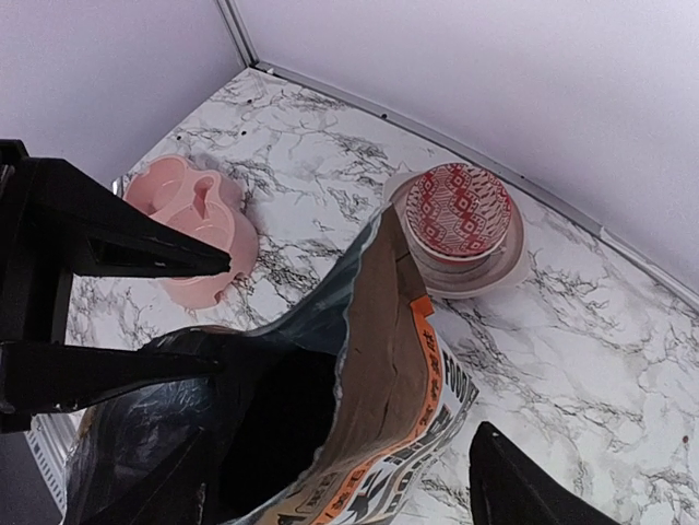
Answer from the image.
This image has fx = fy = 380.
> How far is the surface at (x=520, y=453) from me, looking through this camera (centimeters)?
Maybe 7.4 cm.
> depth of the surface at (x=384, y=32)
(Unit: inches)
I'd say 18.9 in.
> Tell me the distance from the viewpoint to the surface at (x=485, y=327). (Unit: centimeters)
41.4 cm or so.
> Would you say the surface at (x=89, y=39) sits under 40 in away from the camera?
yes
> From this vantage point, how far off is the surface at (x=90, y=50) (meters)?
That's 0.515 m.
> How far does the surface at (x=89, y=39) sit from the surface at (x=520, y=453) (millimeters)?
The distance is about 794 mm.
